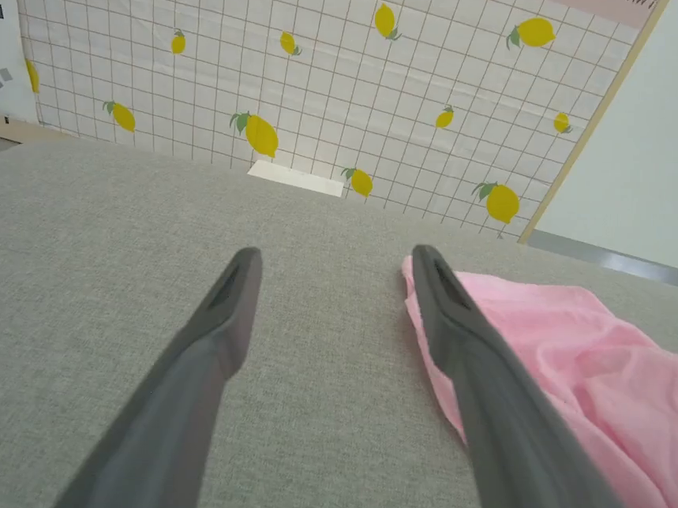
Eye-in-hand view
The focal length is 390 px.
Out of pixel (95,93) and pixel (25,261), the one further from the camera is pixel (95,93).
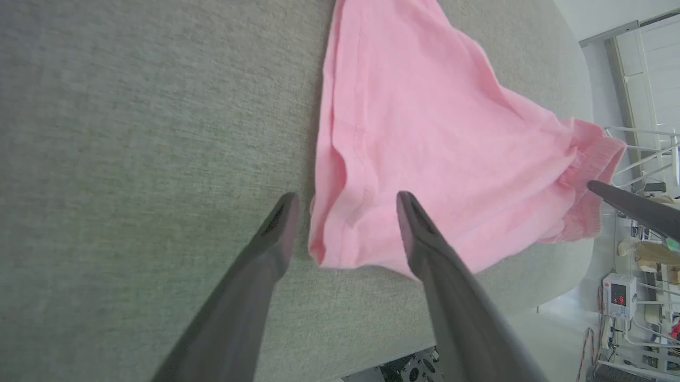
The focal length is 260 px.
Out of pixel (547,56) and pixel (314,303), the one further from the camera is pixel (547,56).
